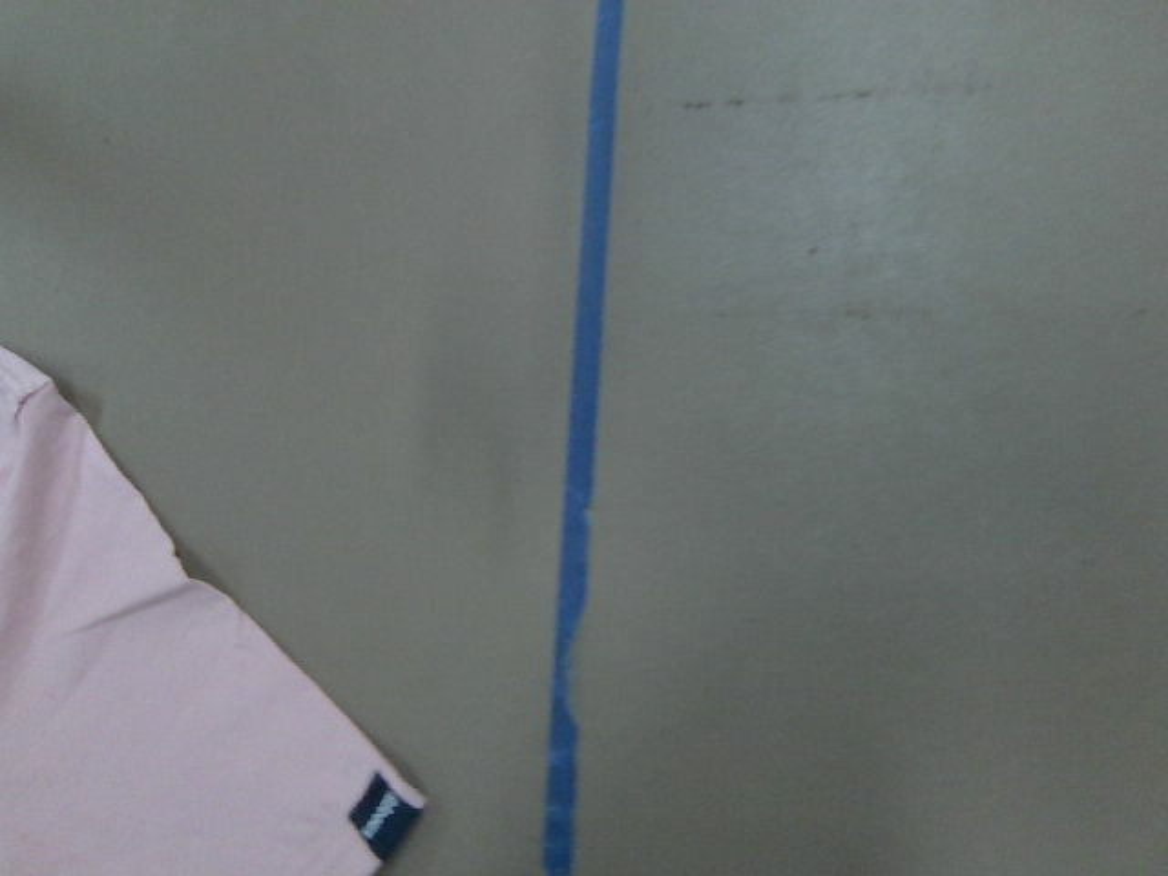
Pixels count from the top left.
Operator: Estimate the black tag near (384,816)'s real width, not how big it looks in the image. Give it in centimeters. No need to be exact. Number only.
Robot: 2
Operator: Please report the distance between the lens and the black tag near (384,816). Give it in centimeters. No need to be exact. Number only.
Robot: 28
